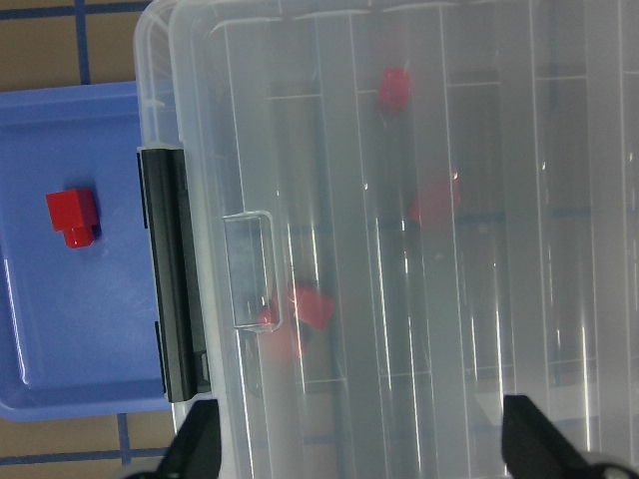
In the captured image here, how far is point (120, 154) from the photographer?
476mm

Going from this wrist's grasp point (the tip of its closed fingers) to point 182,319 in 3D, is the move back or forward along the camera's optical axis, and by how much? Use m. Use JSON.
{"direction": "forward", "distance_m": 0.157}

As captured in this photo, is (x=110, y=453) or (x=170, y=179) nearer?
(x=170, y=179)

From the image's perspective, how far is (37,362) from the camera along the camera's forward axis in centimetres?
49.4

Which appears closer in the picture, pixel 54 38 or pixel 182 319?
pixel 182 319

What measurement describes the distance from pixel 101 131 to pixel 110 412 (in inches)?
11.43

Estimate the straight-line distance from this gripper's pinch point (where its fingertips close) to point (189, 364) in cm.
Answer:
19.2

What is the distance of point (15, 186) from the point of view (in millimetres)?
477

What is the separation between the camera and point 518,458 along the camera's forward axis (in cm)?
13.4

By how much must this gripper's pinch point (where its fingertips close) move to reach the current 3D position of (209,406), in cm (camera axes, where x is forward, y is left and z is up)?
(-2.3, 4.6, 0.8)

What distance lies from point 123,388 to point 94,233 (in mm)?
168

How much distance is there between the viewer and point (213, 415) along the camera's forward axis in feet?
0.45

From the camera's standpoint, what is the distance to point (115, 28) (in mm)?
465

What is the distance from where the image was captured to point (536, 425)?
0.13 m

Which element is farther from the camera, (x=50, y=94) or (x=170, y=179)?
(x=50, y=94)

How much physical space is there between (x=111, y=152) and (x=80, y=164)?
0.03 meters

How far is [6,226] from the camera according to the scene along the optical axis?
481 mm

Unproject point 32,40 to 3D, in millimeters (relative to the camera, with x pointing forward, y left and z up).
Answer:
(465, 292, 203)

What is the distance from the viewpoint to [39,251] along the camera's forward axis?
48.4 centimetres

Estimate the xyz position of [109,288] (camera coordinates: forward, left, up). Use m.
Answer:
(0.489, 0.225, -0.050)

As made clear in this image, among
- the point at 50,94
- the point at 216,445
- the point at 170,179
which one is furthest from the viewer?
the point at 50,94

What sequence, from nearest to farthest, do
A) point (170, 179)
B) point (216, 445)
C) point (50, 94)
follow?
1. point (216, 445)
2. point (170, 179)
3. point (50, 94)

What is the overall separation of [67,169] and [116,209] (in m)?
0.06

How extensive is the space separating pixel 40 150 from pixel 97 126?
0.06 metres

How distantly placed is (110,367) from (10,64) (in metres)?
0.33

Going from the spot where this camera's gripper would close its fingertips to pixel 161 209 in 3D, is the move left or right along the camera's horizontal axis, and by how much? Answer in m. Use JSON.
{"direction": "left", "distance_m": 0.119}

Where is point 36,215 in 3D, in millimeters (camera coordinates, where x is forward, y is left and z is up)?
(480, 297, 27)
